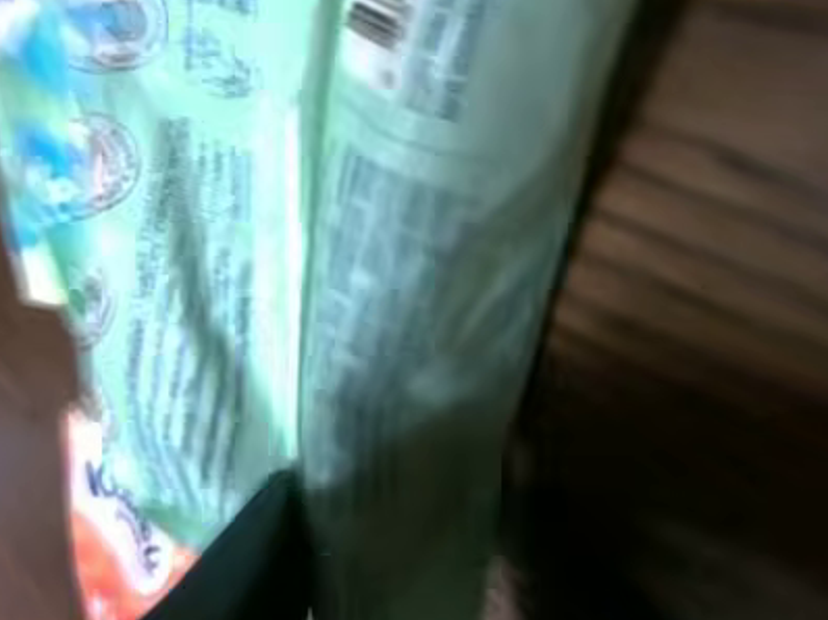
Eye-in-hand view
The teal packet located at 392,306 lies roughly 3.4 cm from the fingertips.
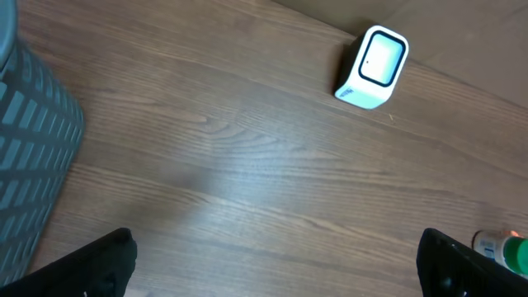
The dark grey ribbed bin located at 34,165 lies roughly 28.2 cm from the fingertips.
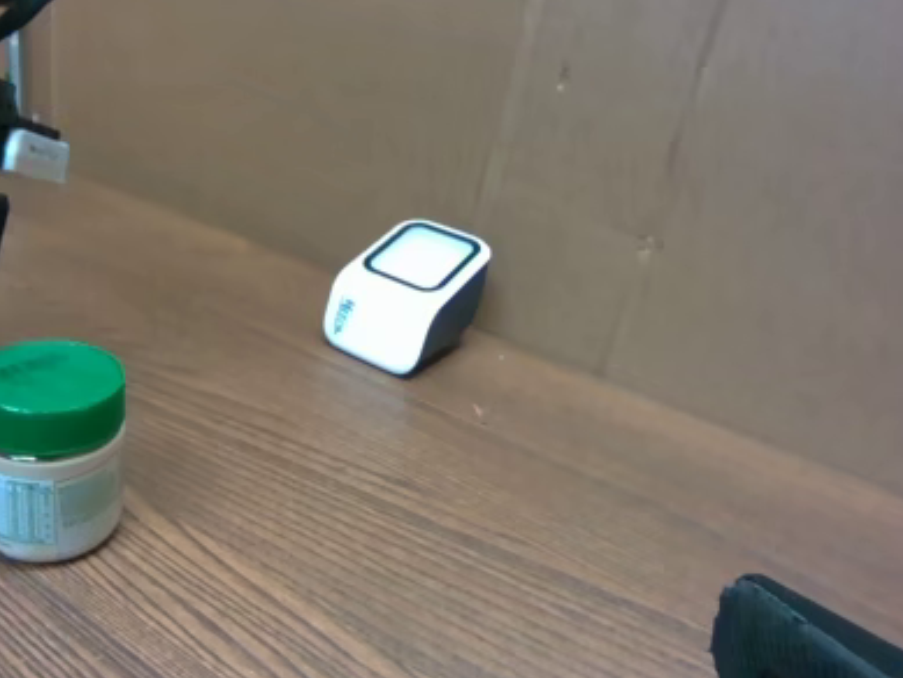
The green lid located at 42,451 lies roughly 26.1 cm from the fingertips.
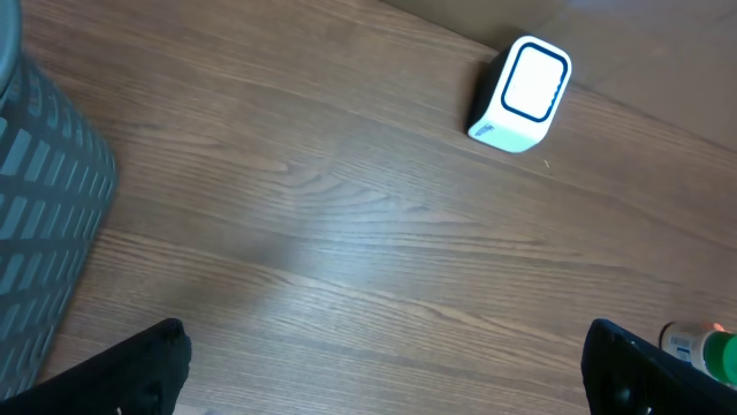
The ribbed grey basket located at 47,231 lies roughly 28.3 cm from the fingertips.
